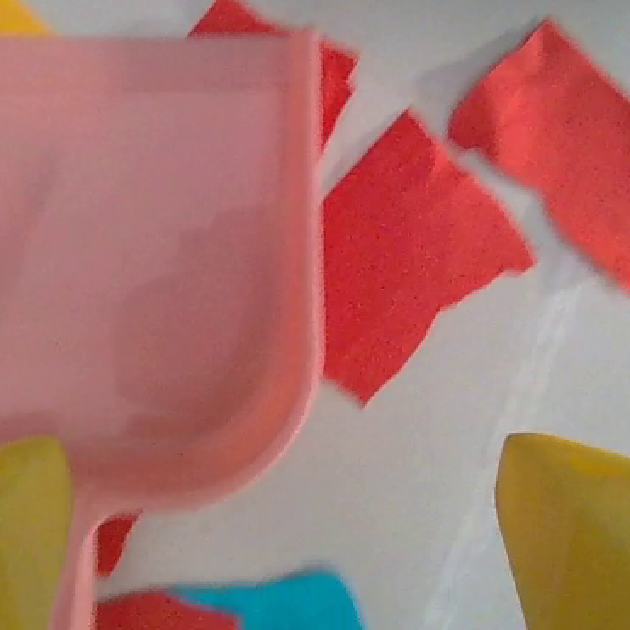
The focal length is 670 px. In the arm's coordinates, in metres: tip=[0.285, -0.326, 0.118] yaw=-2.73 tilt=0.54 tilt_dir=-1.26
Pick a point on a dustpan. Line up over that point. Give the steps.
Dustpan: at (51, 257)
Where the gripper would land: (264, 376)
Offset right in the image ≈ -0.060 m
Offset up in the image ≈ 0.034 m
Image right, in the arm's axes = (cos(yaw), sin(yaw)) = (cos(-2.73), sin(-2.73)) = (-0.916, -0.400)
Image up, in the arm's axes = (-sin(yaw), cos(yaw)) = (0.400, -0.916)
Move = offset right · image right + offset up · image up = -0.060 · (-0.916, -0.400) + 0.034 · (0.400, -0.916) = (0.069, -0.007) m
Target = tip + move = (0.285, -0.326) + (0.069, -0.007) = (0.354, -0.333) m
Distance to move = √(0.069² + (-0.007)²) = 0.069 m
Lined up before the move (within 0.02 m)? 0.069 ≥ 0.02, so no
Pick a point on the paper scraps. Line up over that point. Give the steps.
Paper scraps: at (408, 248)
Where the gripper would land: (264, 376)
Offset right in the image ≈ 0.043 m
Offset up in the image ≈ 0.035 m
Image right, in the arm's axes = (cos(yaw), sin(yaw)) = (cos(-2.73), sin(-2.73)) = (-0.916, -0.400)
Image up, in the arm's axes = (-sin(yaw), cos(yaw)) = (0.400, -0.916)
Move = offset right · image right + offset up · image up = 0.043 · (-0.916, -0.400) + 0.035 · (0.400, -0.916) = (-0.025, -0.049) m
Target = tip + move = (0.285, -0.326) + (-0.025, -0.049) = (0.260, -0.375) m
Distance to move = √((-0.025)² + (-0.049)²) = 0.055 m
Lined up before the move (within 0.02 m)? 0.055 ≥ 0.02, so no
